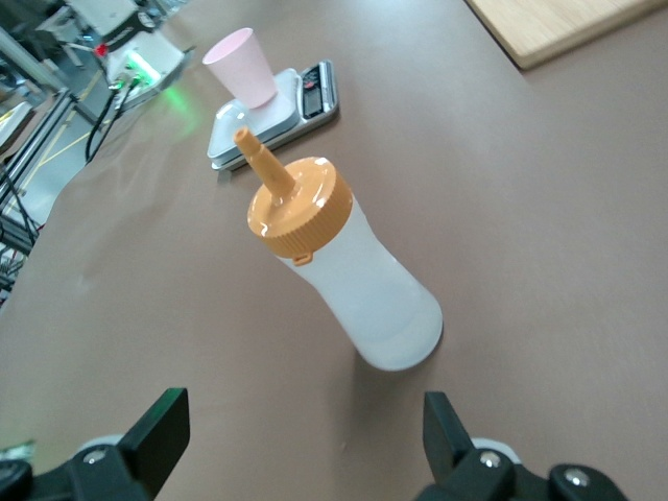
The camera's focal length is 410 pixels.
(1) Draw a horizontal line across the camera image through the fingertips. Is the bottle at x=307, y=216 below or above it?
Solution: The bottle at x=307, y=216 appears above the fingertips in the camera image.
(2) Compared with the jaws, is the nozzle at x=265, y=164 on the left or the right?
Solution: Left, I think.
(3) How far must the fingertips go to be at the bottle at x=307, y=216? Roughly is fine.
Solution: Distance is 8 centimetres.
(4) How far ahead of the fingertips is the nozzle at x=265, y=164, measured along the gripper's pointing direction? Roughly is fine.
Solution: 4 centimetres in the pointing direction.
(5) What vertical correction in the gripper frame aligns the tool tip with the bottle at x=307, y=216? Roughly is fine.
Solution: Move 7 centimetres up.
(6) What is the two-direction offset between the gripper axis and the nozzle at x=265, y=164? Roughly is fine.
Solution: You'd move 2 centimetres left and 10 centimetres up.
